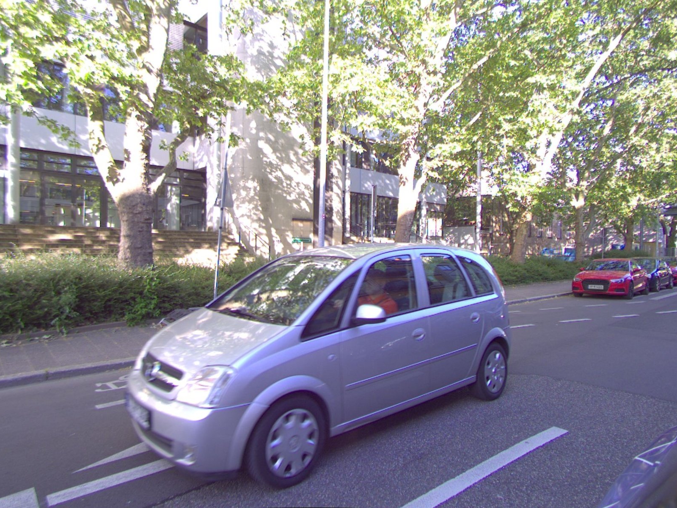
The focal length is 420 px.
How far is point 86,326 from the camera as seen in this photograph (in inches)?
277

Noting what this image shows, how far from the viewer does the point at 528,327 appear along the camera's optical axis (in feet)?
29.2

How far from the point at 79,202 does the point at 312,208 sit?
41.7 feet

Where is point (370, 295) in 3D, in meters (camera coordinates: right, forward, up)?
(0.30, 4.12, -0.39)

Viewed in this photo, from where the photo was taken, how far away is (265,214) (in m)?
19.1

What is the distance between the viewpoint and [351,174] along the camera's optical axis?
29.7 meters

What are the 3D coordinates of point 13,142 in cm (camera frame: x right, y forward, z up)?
(-1082, 1327, 356)

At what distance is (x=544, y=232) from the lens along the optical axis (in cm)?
5933

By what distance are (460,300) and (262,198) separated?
15864mm

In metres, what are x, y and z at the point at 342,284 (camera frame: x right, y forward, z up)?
(0.02, 3.22, -0.23)

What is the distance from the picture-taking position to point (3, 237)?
12200 millimetres

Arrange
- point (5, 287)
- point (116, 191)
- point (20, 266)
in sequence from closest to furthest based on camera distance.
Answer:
point (5, 287)
point (20, 266)
point (116, 191)

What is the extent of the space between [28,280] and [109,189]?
7.77ft

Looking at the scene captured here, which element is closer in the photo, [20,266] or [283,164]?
[20,266]

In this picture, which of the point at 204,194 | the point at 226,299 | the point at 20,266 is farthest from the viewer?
the point at 204,194

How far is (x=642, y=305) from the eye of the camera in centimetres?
1299

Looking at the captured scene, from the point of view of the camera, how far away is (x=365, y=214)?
1290 inches

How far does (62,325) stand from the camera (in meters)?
6.80

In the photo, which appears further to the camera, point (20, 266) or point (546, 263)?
point (546, 263)

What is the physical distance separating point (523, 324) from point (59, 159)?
23233mm

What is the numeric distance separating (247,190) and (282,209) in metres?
1.92

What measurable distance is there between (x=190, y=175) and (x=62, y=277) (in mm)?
20983
